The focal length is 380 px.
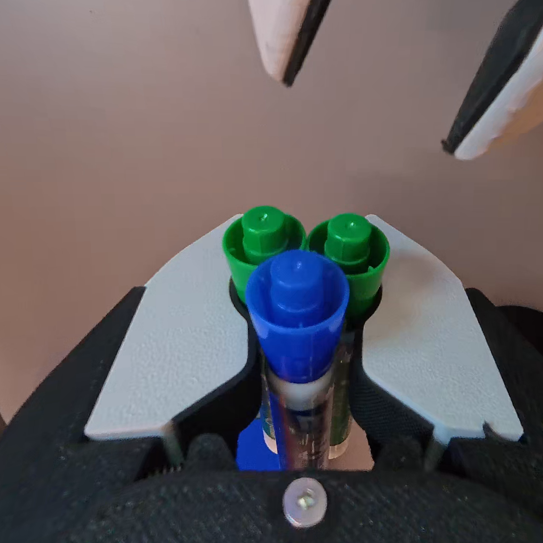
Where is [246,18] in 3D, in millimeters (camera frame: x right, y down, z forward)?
(-12, -132, 187)

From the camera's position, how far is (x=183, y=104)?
215 mm

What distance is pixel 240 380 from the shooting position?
73 mm

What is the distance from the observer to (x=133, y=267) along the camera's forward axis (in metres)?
0.281

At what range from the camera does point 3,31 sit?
20.2 cm

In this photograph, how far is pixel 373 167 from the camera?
0.225 meters

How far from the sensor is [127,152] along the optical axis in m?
0.234

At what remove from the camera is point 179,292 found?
0.094 m

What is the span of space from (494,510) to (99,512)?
0.052 m

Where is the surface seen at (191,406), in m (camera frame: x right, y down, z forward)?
(-0.013, 0.023, 0.069)

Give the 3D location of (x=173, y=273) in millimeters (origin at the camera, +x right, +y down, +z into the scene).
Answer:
(-25, 0, 100)

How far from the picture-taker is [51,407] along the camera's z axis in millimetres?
71

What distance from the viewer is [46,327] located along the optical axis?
0.319 metres
